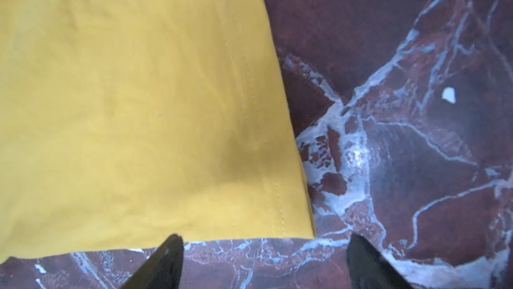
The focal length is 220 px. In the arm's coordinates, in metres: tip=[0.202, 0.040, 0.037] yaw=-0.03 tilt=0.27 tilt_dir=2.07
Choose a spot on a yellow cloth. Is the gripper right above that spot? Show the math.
Yellow cloth: at (125, 137)
Spot straight below the gripper: (268, 203)
Gap right in the image ~ -0.079 m
Gap up in the image ~ 0.033 m
Image right, in the arm's axes = (cos(yaw), sin(yaw)) = (cos(-0.03), sin(-0.03)) = (1.000, -0.030)
Image up, in the arm's axes = (-sin(yaw), cos(yaw)) = (0.030, 1.000)
Move = gap right * image right + gap up * image up = -0.079 * (1.000, -0.030) + 0.033 * (0.030, 1.000) = (-0.078, 0.035) m
New position = tip + move = (0.202, 0.040) + (-0.078, 0.035) = (0.124, 0.075) m
Length of the move = sqrt((-0.078)**2 + 0.035**2) = 0.085 m
Lined up (within 0.02 m)? 0.085 >= 0.02, so no
